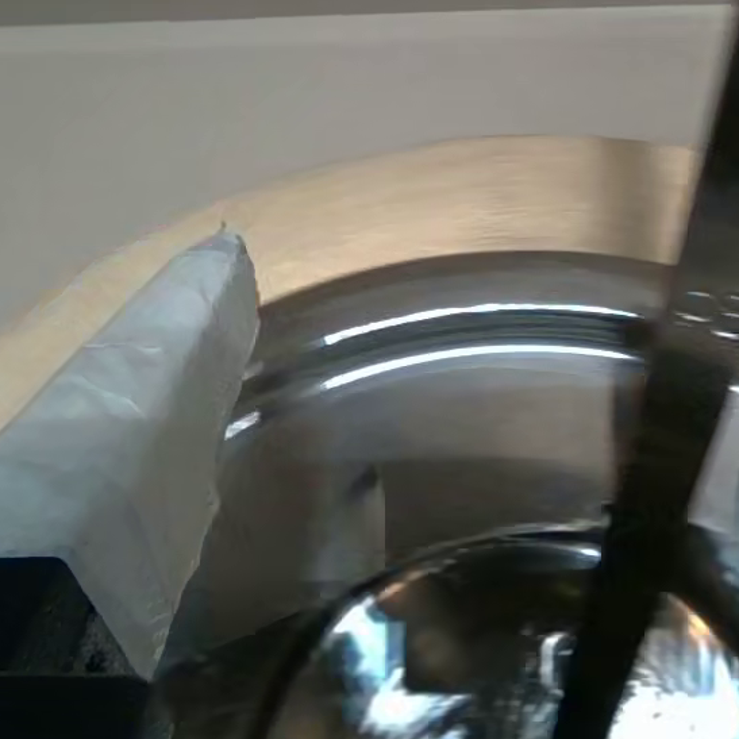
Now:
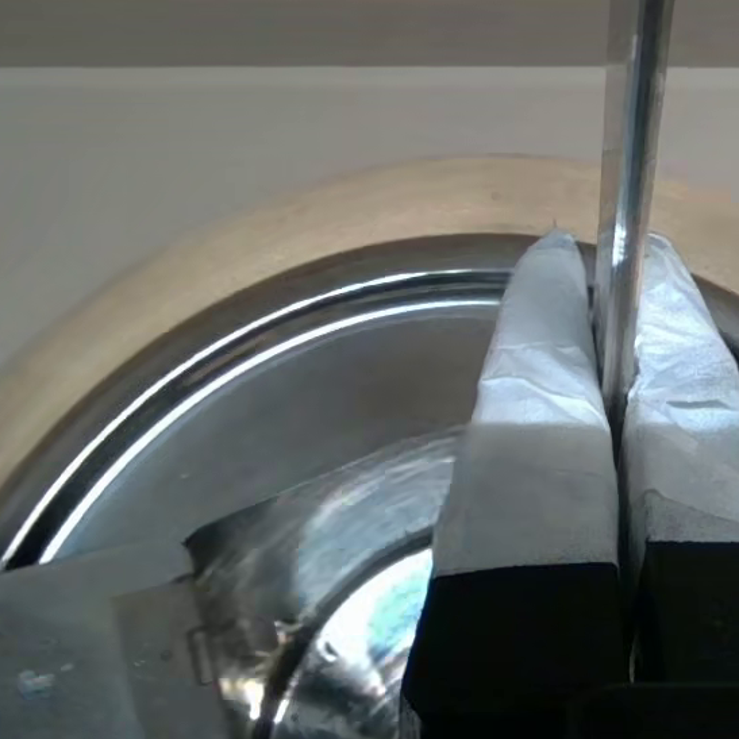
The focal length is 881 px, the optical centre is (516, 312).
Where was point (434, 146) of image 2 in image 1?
[420, 119]
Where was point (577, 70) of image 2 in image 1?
[600, 10]
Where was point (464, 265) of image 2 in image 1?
[479, 295]
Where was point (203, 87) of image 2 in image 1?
[97, 40]
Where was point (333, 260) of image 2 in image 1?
[296, 293]
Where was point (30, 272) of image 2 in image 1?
out of view
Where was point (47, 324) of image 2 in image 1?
out of view
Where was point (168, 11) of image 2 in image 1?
out of view
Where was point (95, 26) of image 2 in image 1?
out of view
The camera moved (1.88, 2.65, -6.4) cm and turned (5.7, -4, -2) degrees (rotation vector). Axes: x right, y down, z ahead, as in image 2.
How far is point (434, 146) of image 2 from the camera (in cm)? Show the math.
In image 1: (420, 119)
Lens distortion: small
Corrected for the turn = (420, 119) rotated by (-5.7, 4, 2) degrees = (488, 208)
Parallax in y = 208 - 146 = 62 px
Pixels from centre = 208 - 312 = -104 px
Depth = (focal length * move down - pixels from centre * move ahead) / parallax = (881 * 2.65 - (-104) * (-6.4)) / 62 = (2334.65 - 665.6) / 62 = 1669.05 / 62 = 26.9 cm
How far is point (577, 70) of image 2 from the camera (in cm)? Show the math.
In image 1: (600, 10)
Lens distortion: small
Corrected for the turn = (600, 10) rotated by (-5.7, 4, 2) degrees = (668, 107)
Parallax in x = 668 - 577 = 91 px
Pixels from centre = 668 - 516 = 152 px
Depth = (focal length * move right - pixels from centre * move ahead) / parallax = (881 * 1.88 - 152 * (-6.4)) / 91 = (1656.28 - (-972.8)) / 91 = 2629.08 / 91 = 28.9 cm
